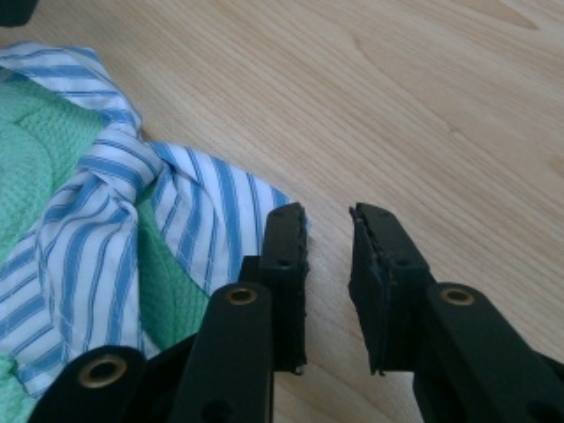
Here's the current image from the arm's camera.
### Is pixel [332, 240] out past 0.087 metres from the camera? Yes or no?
yes

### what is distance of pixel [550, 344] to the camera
0.112 metres

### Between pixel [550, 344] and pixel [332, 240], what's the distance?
0.073 metres

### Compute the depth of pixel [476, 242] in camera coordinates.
0.125 metres

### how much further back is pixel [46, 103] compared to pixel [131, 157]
0.027 metres

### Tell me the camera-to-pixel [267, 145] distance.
0.147 metres

